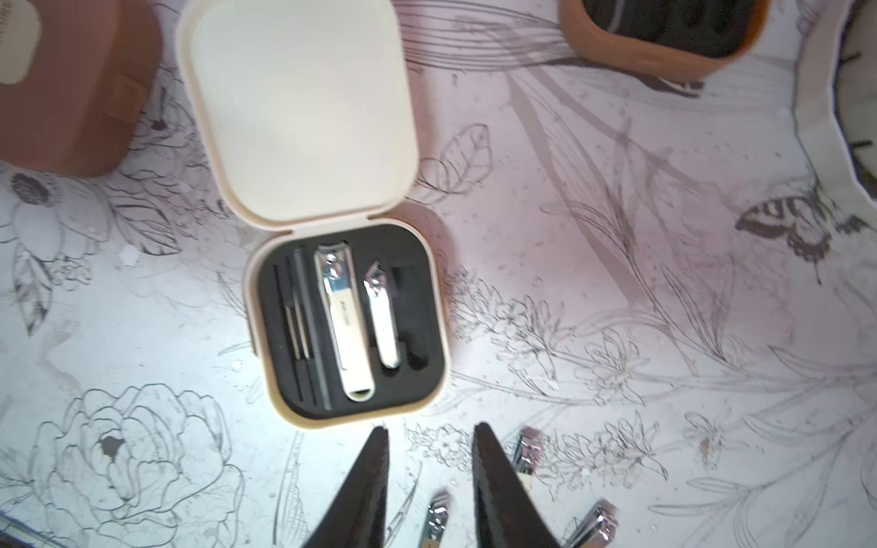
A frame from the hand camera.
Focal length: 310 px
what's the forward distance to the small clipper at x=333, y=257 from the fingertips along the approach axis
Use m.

Roughly 0.093 meters.

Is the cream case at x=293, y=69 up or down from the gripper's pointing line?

Move the gripper up.

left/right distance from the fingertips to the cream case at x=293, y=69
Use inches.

Something like 3.0 inches to the left.

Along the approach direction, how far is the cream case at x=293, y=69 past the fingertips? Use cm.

I'd say 13.0 centimeters.

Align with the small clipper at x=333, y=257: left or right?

left

